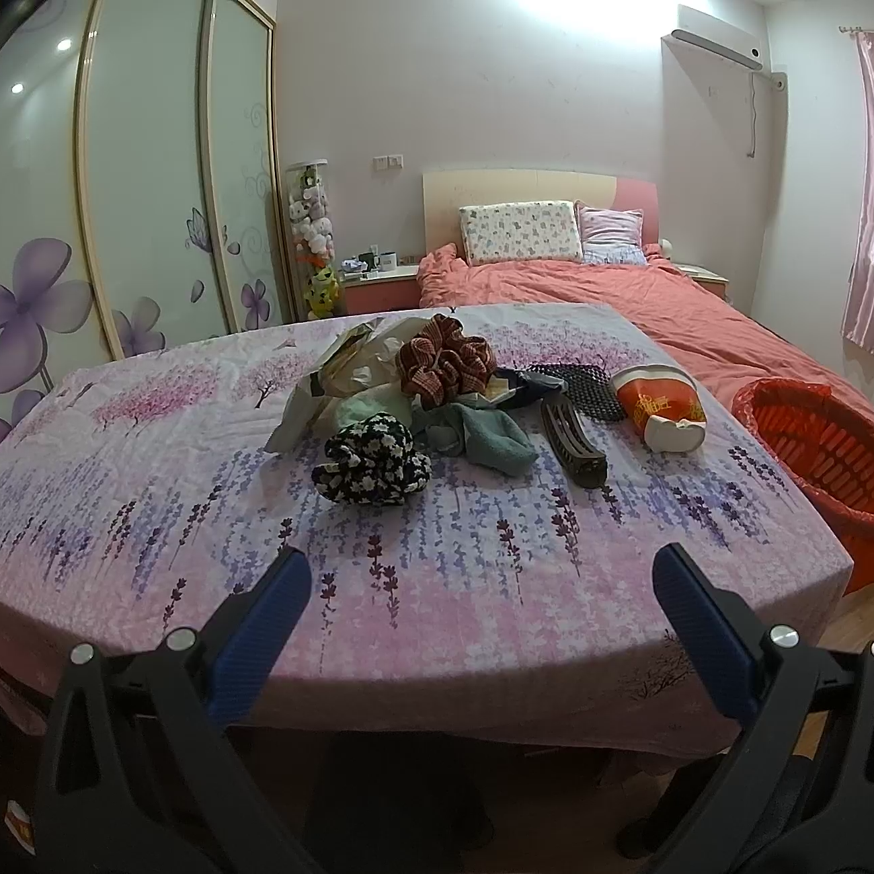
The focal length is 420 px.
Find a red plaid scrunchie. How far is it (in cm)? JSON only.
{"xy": [442, 359], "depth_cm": 33.9}
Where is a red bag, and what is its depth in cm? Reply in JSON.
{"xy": [822, 458], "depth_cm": 47.1}
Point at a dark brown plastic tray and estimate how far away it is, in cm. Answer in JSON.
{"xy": [573, 443], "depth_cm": 33.4}
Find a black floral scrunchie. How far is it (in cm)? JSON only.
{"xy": [371, 461], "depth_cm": 27.6}
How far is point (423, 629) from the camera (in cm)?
21.0
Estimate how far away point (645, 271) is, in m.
2.03
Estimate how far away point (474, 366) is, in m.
0.35
